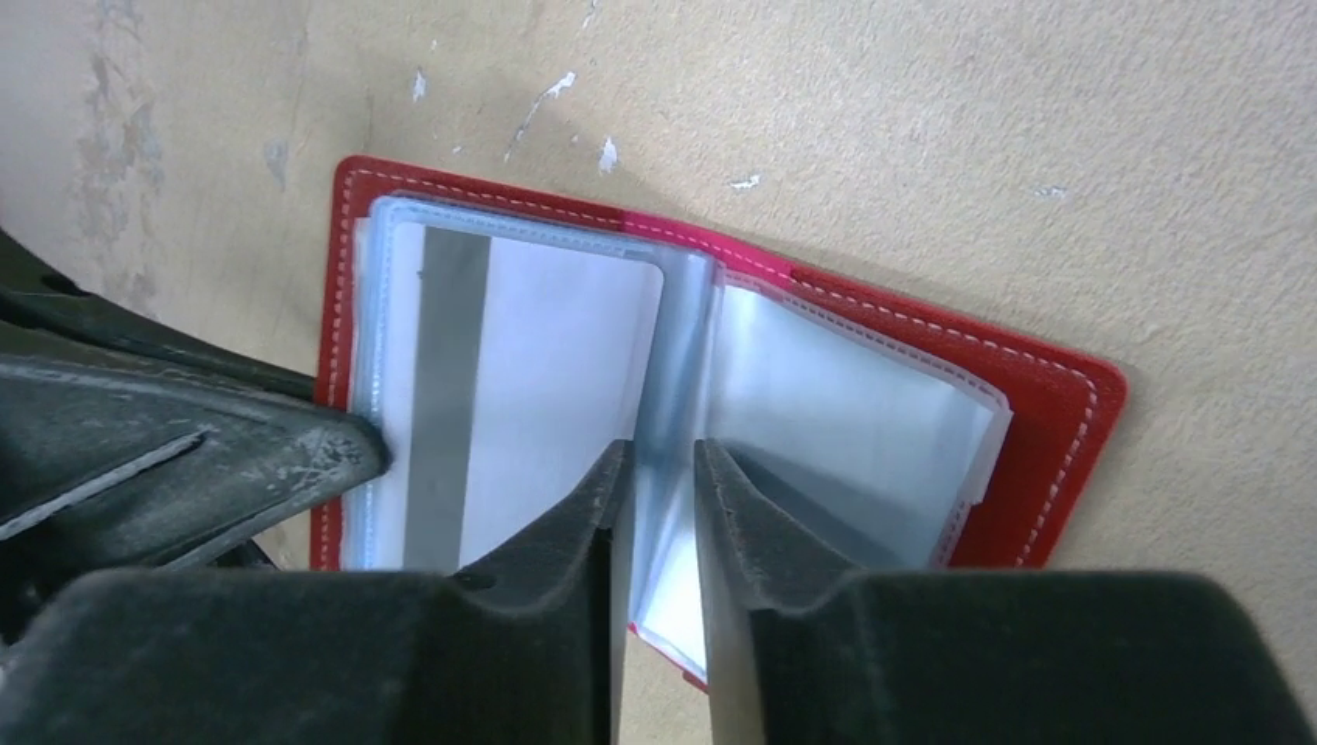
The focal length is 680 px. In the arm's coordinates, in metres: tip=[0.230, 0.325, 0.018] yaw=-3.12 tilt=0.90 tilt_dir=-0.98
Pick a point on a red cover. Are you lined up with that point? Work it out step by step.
Red cover: pixel (1063, 387)
Going straight down, the gripper lands at: (663, 452)
Gap right in the picture ≈ 0.075 m
Gap up in the picture ≈ 0.021 m
Picture right, in the arm's axes = (cos(yaw), sin(yaw)) = (cos(-3.12), sin(-3.12)) = (-1.000, -0.022)
Picture up, in the arm's axes = (-sin(yaw), cos(yaw)) = (0.022, -1.000)
Move = gap right × picture right + gap up × picture up = 0.075 × (-1.000, -0.022) + 0.021 × (0.022, -1.000) = (-0.075, -0.023) m
Goal = tip + move = (0.230, 0.325) + (-0.075, -0.023) = (0.155, 0.302) m
Distance to move = √((-0.075)² + (-0.023)²) = 0.078 m
Lined up (within 0.02 m)? 0.078 ≥ 0.02, so no
